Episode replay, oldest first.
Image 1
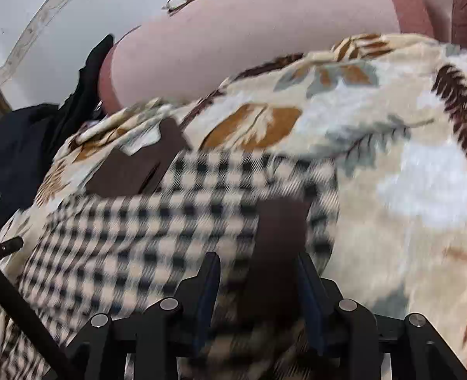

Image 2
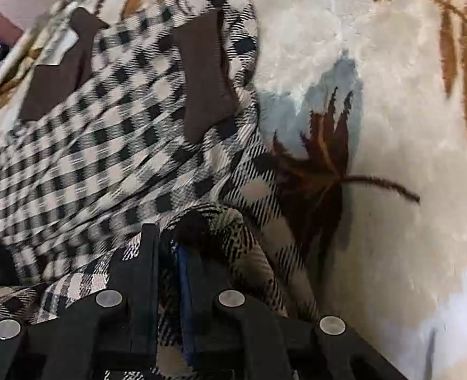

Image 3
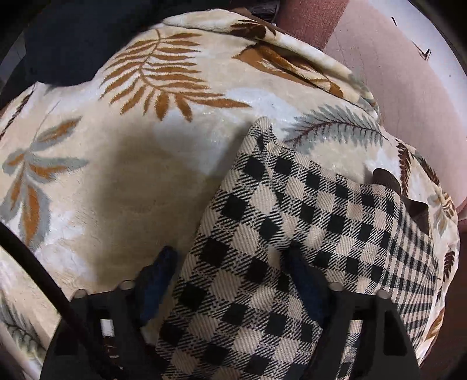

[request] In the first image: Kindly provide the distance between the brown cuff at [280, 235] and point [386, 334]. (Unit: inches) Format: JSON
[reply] {"estimate_in": 3.9}
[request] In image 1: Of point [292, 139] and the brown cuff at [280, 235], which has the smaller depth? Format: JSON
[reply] {"estimate": "brown cuff at [280, 235]"}
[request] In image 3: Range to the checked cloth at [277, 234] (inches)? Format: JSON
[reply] {"estimate_in": 4.1}
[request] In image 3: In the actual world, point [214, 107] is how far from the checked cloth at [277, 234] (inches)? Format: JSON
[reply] {"estimate_in": 4.4}
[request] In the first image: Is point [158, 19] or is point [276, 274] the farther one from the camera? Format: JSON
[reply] {"estimate": "point [158, 19]"}
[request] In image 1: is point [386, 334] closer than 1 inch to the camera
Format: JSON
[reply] {"estimate": false}
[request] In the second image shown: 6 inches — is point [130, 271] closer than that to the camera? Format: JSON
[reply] {"estimate": true}
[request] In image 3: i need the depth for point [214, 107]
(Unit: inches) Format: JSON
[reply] {"estimate_in": 5.3}
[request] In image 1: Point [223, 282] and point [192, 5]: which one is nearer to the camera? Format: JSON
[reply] {"estimate": "point [223, 282]"}
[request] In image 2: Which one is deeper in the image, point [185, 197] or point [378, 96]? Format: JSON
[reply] {"estimate": "point [185, 197]"}
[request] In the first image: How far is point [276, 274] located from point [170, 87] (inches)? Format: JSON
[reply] {"estimate_in": 17.7}
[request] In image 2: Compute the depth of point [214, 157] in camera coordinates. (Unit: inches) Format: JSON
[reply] {"estimate_in": 7.4}
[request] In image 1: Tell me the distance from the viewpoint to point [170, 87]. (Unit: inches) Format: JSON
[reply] {"estimate_in": 18.2}
